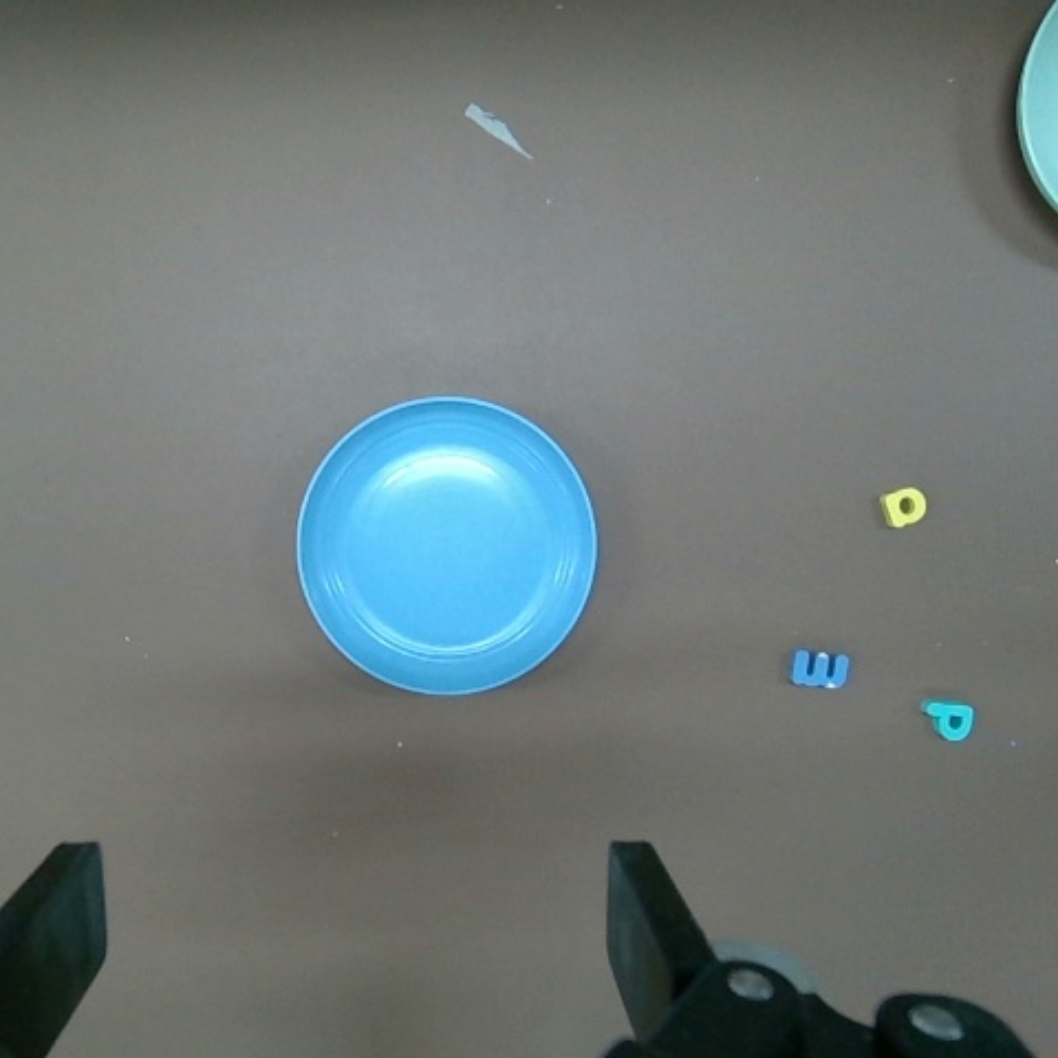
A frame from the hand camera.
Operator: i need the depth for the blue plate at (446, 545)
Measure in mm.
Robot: 583 mm
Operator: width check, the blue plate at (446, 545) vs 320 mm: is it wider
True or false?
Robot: false
